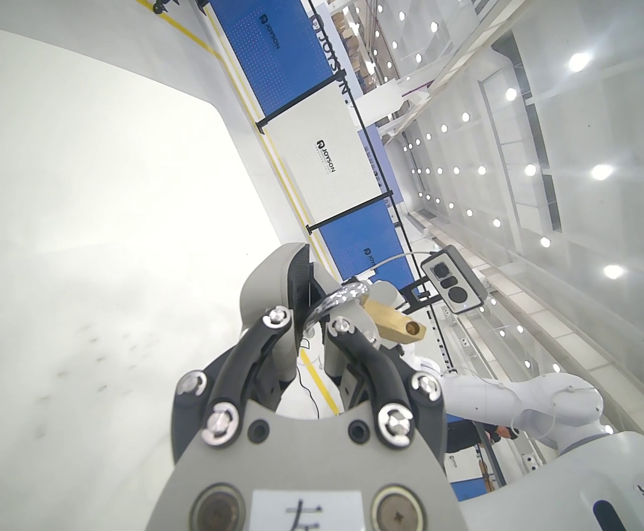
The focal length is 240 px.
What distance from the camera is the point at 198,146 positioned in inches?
17.54

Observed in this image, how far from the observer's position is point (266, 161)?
282.6 cm

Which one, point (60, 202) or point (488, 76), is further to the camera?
point (488, 76)

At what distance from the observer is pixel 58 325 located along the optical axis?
18.2cm

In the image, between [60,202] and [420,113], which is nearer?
[60,202]

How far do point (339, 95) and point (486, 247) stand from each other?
10.099 metres

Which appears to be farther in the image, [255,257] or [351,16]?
[351,16]

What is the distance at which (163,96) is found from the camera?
0.391m

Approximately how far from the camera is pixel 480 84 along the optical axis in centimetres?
776.6

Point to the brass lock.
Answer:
(395, 323)

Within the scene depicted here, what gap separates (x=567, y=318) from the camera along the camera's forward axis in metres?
7.050

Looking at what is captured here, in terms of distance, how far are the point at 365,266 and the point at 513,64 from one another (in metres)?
8.445

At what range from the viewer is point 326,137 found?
2808 millimetres

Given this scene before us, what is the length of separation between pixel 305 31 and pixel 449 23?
8580 millimetres

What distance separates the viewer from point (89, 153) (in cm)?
24.8

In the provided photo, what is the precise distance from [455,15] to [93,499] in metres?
11.427

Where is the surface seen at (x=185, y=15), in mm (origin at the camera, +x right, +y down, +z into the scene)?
(-1159, -2295, 2002)

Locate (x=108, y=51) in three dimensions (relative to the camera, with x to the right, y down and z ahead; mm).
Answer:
(-1067, -1130, 1126)
